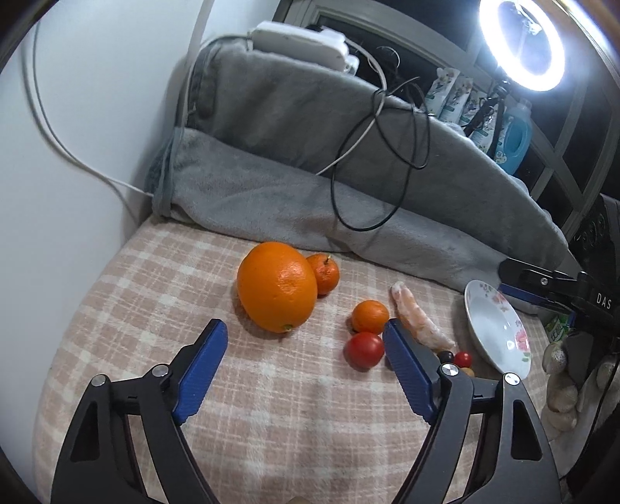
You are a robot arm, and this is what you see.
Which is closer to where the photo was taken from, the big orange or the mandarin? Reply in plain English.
The big orange, by the look of it.
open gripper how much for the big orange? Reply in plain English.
67 millimetres, roughly.
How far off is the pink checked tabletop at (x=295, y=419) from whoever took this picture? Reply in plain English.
It's roughly 142 millimetres from the lens.
